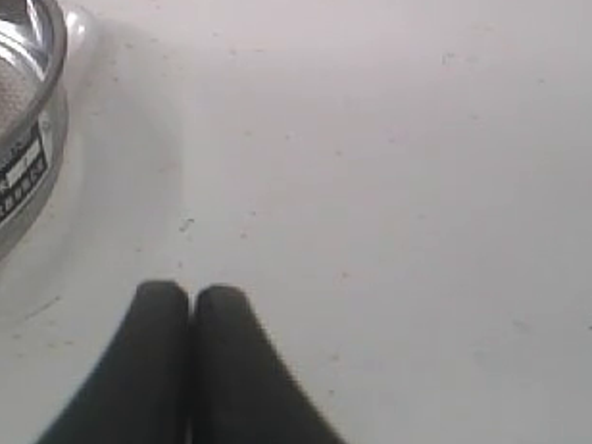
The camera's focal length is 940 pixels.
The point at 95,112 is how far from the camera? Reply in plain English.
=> Somewhere near 396 mm.
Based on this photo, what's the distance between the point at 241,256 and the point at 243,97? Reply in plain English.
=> Roughly 95 mm.
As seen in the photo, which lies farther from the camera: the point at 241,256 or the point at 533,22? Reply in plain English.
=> The point at 533,22 lies farther out.
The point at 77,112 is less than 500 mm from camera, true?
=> Yes.
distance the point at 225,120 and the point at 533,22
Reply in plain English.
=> Straight line: 170 mm.
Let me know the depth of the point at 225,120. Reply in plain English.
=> I'd estimate 398 mm.
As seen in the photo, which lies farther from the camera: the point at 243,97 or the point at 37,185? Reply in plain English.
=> The point at 243,97 is further away.
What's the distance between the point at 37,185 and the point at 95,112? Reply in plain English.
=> About 74 mm apart.
